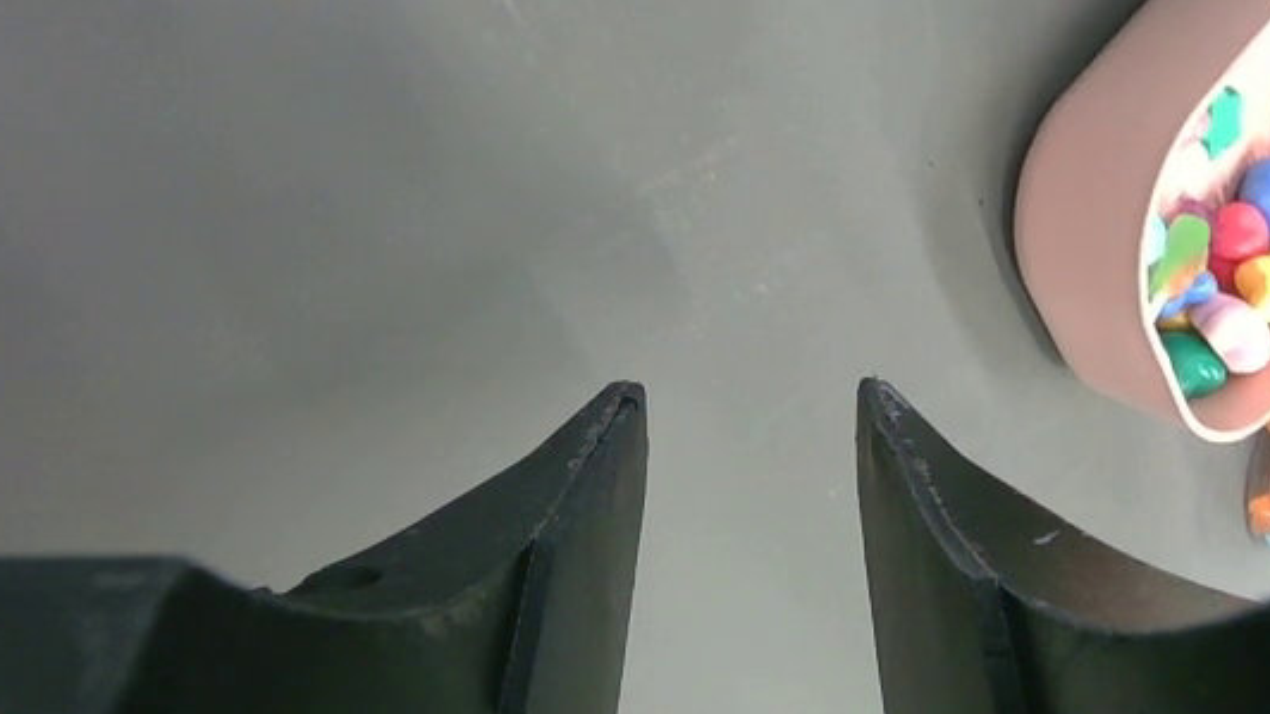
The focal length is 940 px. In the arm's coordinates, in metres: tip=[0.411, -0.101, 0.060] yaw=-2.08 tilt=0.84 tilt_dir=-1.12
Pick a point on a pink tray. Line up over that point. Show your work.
Pink tray: pixel (1104, 142)
Going straight down, the gripper lands at: (633, 342)
Offset right in the image ≈ 0.104 m
Offset up in the image ≈ 0.037 m
Image right, in the arm's axes = (cos(yaw), sin(yaw)) = (cos(-2.08), sin(-2.08)) = (-0.487, -0.873)
Image up, in the arm's axes = (-sin(yaw), cos(yaw)) = (0.873, -0.487)
Move = offset right × image right + offset up × image up = 0.104 × (-0.487, -0.873) + 0.037 × (0.873, -0.487) = (-0.018, -0.109) m
New position = tip + move = (0.411, -0.101) + (-0.018, -0.109) = (0.393, -0.210) m
Length of the move = √((-0.018)² + (-0.109)²) = 0.110 m
Already lined up (within 0.02 m)? 0.110 ≥ 0.02, so no
